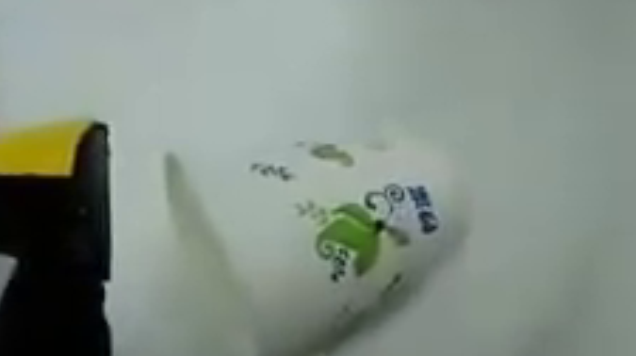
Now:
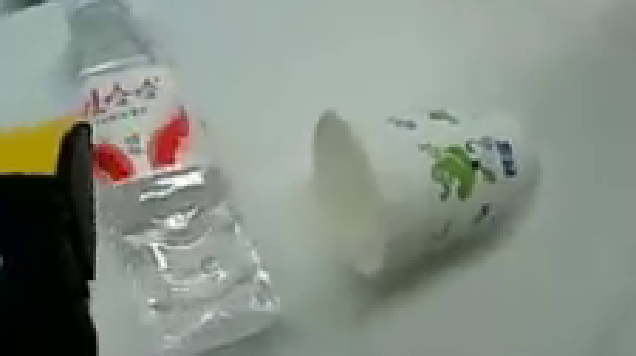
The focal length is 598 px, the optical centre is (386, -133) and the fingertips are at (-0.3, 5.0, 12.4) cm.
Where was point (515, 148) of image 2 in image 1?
[435, 194]
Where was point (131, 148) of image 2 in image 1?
out of view
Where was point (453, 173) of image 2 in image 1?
[348, 243]
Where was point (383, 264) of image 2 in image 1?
out of view
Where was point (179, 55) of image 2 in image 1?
out of view
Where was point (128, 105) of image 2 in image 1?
out of view
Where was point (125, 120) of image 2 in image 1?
out of view
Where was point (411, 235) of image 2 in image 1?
[294, 333]
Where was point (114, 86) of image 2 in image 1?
out of view
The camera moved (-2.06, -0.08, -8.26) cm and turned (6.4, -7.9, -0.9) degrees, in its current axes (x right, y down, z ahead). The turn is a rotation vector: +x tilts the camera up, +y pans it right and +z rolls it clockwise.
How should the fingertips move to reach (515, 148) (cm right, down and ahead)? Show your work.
Match in image 1: (435, 194)
Lens distortion: large, but it mostly cancels out here
With the camera's turn undone = (435, 194) rotated by (-6.4, 7.9, 0.9) degrees = (520, 297)
Disparity in y = 297 − 148 = 149 px
Pixels from centre = 297 − (-133) = 430 px
Depth = (focal length × move down − pixels from centre × move ahead) / disparity = (598 × (-0.08) − 430 × (-8.26)) / 149 = (-47.84 − (-3551.8)) / 149 = 3503.96 / 149 = 23.5 cm
Right of the camera ≈ 5.6 cm
Down from the camera ≈ 12.2 cm
From the fingertips = (right, down, depth) − fingertips = (5.6, 12.2, 23.5) − (-0.3, 5.0, 12.4) = (5.9, 7.2, 11.1) cm
Between the fingers? no
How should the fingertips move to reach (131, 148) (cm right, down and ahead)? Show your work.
Match in image 1: out of view, so can't triangulate
Depth by eye ≈ 18.9 cm
Right of the camera ≈ -9.4 cm
Down from the camera ≈ 10.4 cm
From the fingertips = (right, down, depth) − fingertips = (-9.4, 10.4, 18.9) − (-0.3, 5.0, 12.4) = (-9.1, 5.4, 6.5) cm
Between the fingers? no
